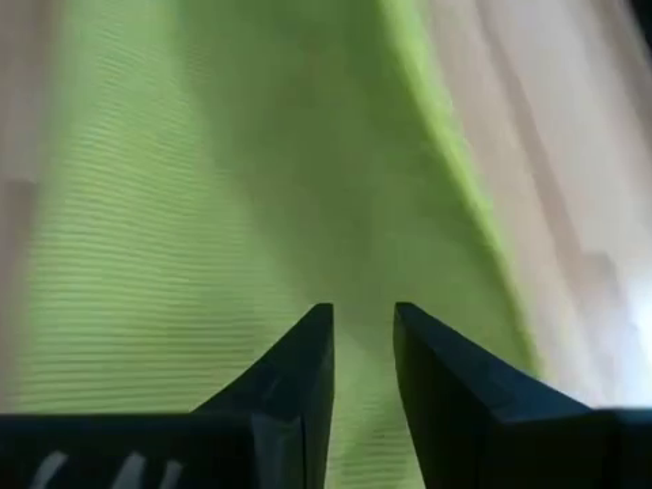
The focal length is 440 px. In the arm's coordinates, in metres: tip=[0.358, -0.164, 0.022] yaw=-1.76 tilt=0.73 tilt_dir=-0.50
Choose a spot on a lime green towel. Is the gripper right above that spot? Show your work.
Lime green towel: pixel (250, 204)
Spot straight below the gripper: (333, 336)
Error right in the image ≈ -0.028 m
Error up in the image ≈ 0.044 m
Image right, in the arm's axes = (cos(yaw), sin(yaw)) = (cos(-1.76), sin(-1.76)) = (-0.188, -0.982)
Image up, in the arm's axes = (-sin(yaw), cos(yaw)) = (0.982, -0.188)
Move = error right × image right + error up × image up = -0.028 × (-0.188, -0.982) + 0.044 × (0.982, -0.188) = (0.048, 0.019) m
Goal = tip + move = (0.358, -0.164) + (0.048, 0.019) = (0.406, -0.145) m
Distance to move = √(0.048² + 0.019²) = 0.052 m
Lined up (within 0.02 m)? 0.052 ≥ 0.02, so no
